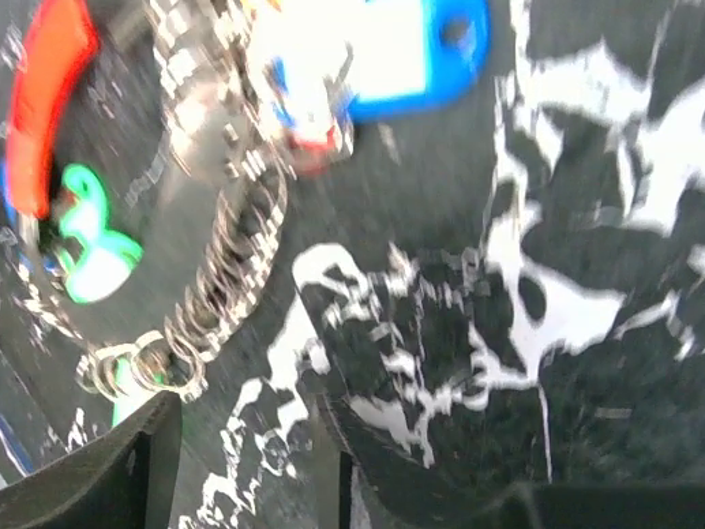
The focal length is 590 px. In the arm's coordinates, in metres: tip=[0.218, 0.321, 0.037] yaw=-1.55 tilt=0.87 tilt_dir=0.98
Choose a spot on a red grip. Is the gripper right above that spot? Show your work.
Red grip: pixel (62, 41)
Going straight down, the gripper lands at: (297, 374)
Error right in the image ≈ -0.078 m
Error up in the image ≈ 0.085 m
Image right, in the arm's axes = (cos(yaw), sin(yaw)) = (cos(-1.55), sin(-1.55)) = (0.021, -1.000)
Image up, in the arm's axes = (-sin(yaw), cos(yaw)) = (1.000, 0.021)
Move = error right · image right + error up · image up = -0.078 · (0.021, -1.000) + 0.085 · (1.000, 0.021) = (0.083, 0.080) m
New position = tip + move = (0.218, 0.321) + (0.083, 0.080) = (0.301, 0.401) m
Distance to move = √(0.083² + 0.080²) = 0.115 m
Lined up (within 0.02 m)? 0.115 ≥ 0.02, so no
